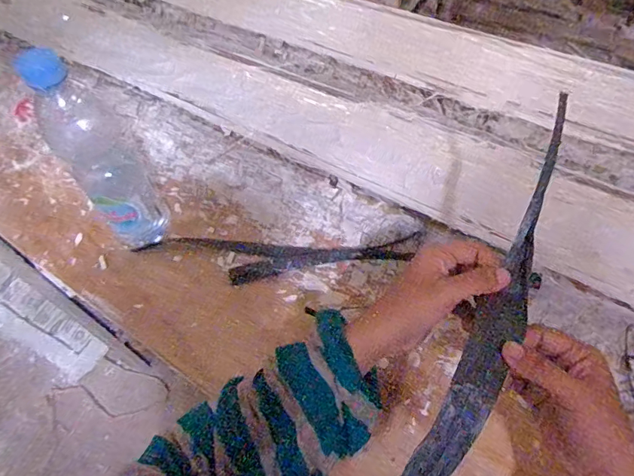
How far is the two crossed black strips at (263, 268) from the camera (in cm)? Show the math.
Opposite edges: (131, 250), (398, 244)
Real size ≈ 31.1 cm
Size in pixels = √((398 − 131)² + (250 − 244)²) = 267 px
Focal length ≈ 440 px
Distance = focal length × real size / size in pixels = 440 × 31.1 / 267 = 51.3 cm
